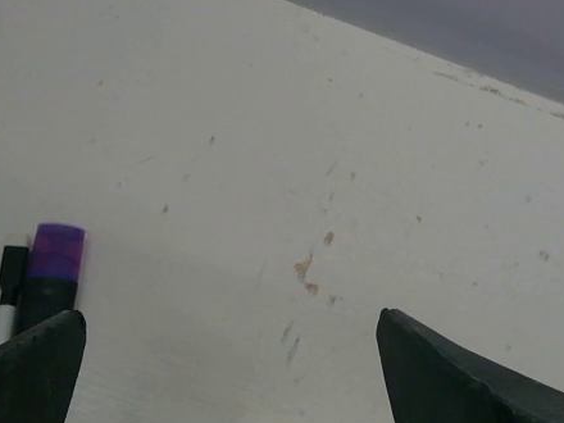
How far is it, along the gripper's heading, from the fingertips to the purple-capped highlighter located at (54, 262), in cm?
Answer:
Approx. 8.7 cm
